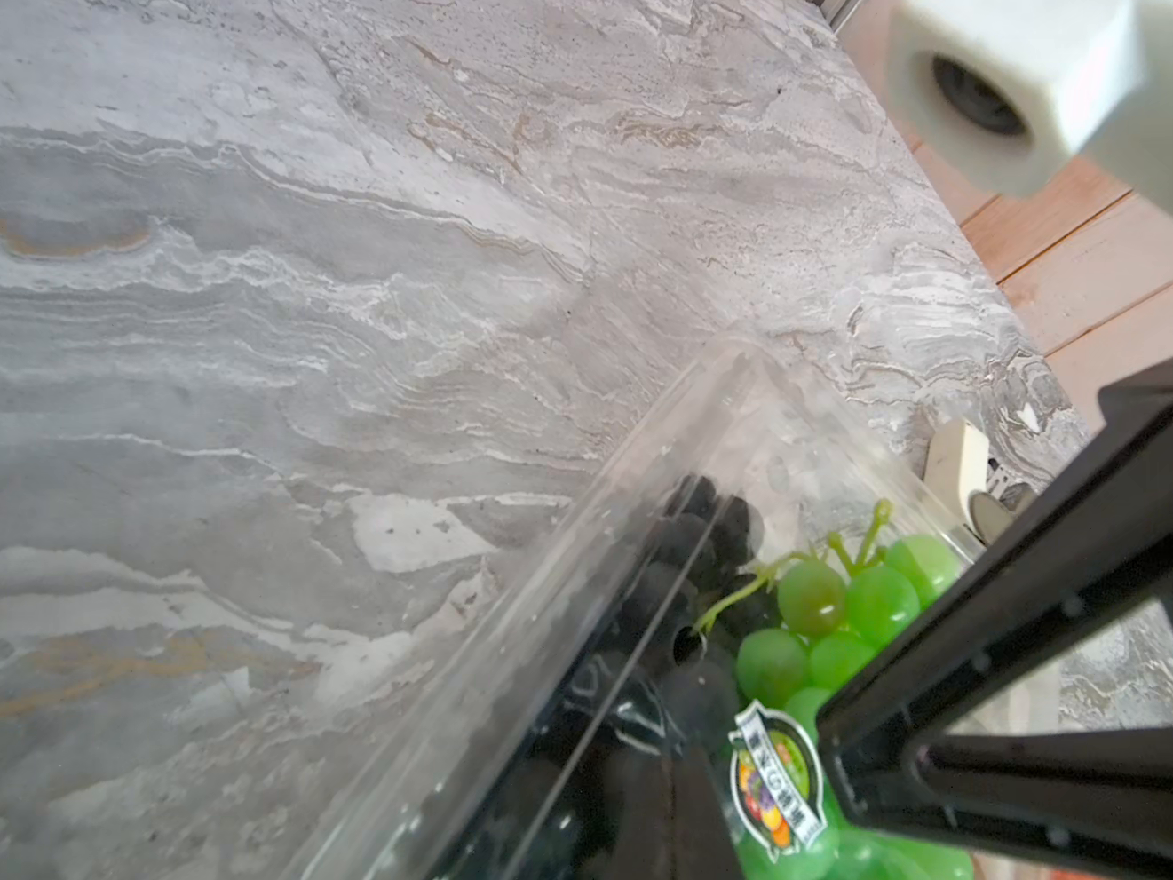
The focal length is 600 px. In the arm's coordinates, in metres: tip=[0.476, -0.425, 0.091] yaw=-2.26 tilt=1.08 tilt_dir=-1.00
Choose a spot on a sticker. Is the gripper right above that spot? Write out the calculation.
Sticker: pixel (779, 781)
Spot straight below the gripper: (608, 781)
Gap right in the picture: about 0.025 m
Gap up in the picture: about 0.000 m
Picture right, in the arm's axes = (cos(yaw), sin(yaw)) = (cos(-2.26), sin(-2.26)) = (-0.636, -0.772)
Picture up, in the arm's axes = (-sin(yaw), cos(yaw)) = (0.772, -0.636)
Move = gap right * picture right + gap up * picture up = 0.025 * (-0.636, -0.772) + 0.000 * (0.772, -0.636) = (-0.016, -0.019) m
Target = tip + move = (0.476, -0.425) + (-0.016, -0.019) = (0.460, -0.444) m
Distance to move = sqrt((-0.016)^2 + (-0.019)^2) = 0.025 m
Lined up (within 0.02 m)? 0.025 >= 0.02, so no
